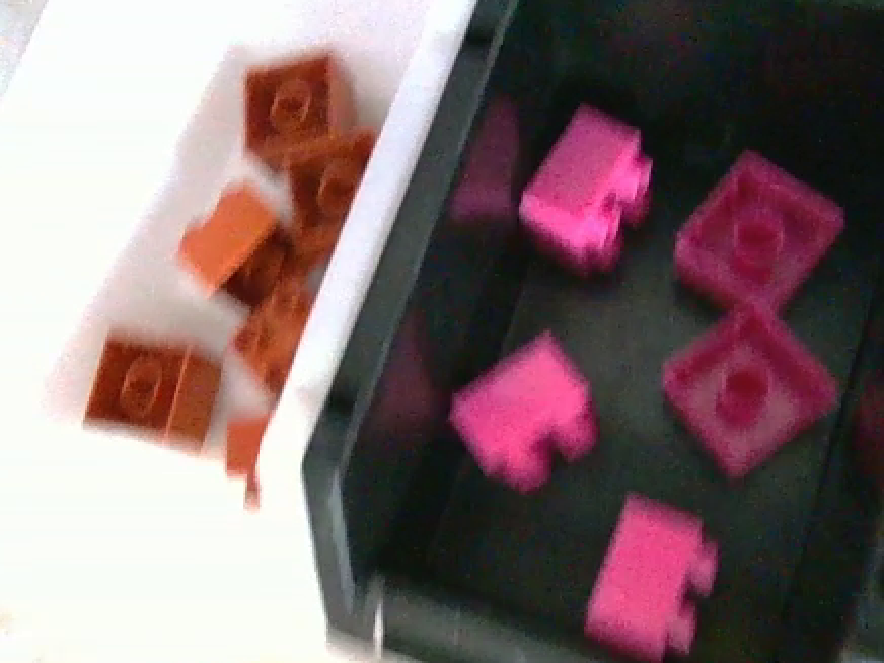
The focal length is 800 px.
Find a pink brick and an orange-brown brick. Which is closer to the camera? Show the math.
Pink brick: pixel (530, 410), depth ≈ 20.6 cm
Orange-brown brick: pixel (159, 390), depth ≈ 24.6 cm
Compare the depths: 20.6 < 24.6
Closer to the camera: pink brick
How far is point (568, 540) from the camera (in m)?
0.228
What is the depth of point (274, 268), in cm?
24.8
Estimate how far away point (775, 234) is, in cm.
21.1
